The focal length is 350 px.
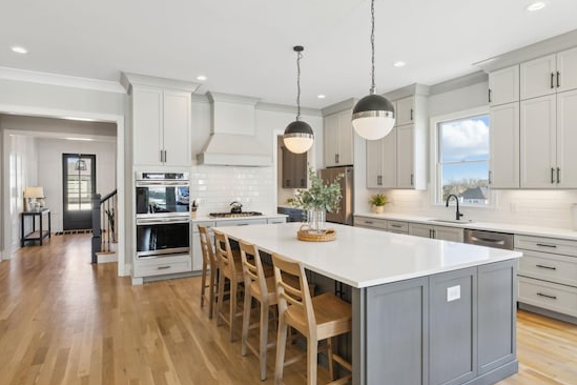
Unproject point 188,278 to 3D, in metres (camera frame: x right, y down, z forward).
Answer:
(-1.46, 1.25, 5.13)

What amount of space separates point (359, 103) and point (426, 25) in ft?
3.93

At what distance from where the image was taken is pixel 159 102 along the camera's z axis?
4871 millimetres

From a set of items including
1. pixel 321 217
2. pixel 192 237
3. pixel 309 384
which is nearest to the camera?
pixel 309 384

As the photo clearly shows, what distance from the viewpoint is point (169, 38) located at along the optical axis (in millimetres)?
3446

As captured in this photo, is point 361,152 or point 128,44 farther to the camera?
point 361,152

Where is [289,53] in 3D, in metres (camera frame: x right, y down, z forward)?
(0.01, -1.56, 3.84)

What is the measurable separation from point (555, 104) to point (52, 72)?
5.88m

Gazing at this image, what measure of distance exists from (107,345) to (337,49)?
3603 mm

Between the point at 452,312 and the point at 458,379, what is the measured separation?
0.43 m

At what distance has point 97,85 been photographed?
485cm

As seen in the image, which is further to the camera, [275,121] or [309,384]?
[275,121]

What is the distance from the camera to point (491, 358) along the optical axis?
233cm

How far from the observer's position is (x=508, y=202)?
428 cm

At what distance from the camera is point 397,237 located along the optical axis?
124 inches

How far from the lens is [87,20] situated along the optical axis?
3.07 m

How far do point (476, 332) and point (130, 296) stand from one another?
3.74m

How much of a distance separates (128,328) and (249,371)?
4.74 feet

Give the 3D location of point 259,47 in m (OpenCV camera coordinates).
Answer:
(-0.31, -1.55, 3.68)

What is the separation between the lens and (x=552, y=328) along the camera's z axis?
3.23m

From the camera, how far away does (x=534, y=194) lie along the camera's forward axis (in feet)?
13.2

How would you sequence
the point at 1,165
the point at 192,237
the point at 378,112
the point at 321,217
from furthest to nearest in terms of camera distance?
1. the point at 1,165
2. the point at 192,237
3. the point at 321,217
4. the point at 378,112
